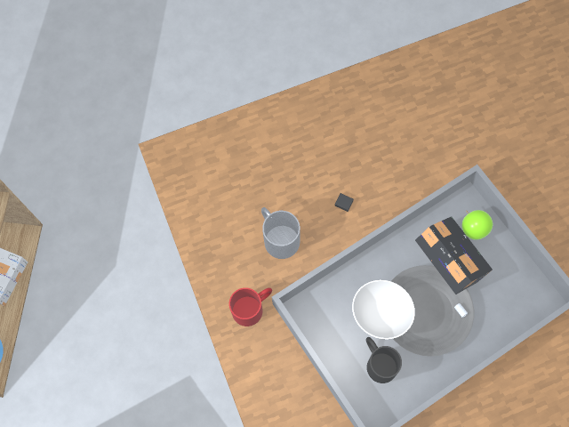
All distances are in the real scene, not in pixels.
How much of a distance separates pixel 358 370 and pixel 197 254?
18.89 inches

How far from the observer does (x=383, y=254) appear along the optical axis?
196.5 centimetres

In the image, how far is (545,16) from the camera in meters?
2.184

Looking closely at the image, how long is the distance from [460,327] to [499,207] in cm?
31.1

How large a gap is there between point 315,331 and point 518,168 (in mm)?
667

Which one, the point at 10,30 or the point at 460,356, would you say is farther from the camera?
the point at 10,30

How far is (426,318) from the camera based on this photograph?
190.6 cm

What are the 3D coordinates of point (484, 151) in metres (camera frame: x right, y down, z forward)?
(0.513, -0.158, 2.055)

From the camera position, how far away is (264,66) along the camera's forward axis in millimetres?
2871

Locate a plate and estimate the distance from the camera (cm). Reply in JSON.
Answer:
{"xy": [434, 312], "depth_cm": 191.1}

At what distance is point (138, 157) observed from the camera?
108.74 inches

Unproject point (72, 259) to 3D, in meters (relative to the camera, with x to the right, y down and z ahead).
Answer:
(-0.699, 0.151, 2.644)

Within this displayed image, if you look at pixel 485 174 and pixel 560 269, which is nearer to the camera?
pixel 560 269

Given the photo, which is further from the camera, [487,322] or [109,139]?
[109,139]

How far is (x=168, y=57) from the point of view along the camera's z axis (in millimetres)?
2890

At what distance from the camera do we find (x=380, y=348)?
5.909 feet

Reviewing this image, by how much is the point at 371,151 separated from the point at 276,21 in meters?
1.057

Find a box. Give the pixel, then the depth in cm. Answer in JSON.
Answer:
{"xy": [453, 254], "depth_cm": 186.2}

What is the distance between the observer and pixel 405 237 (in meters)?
1.979
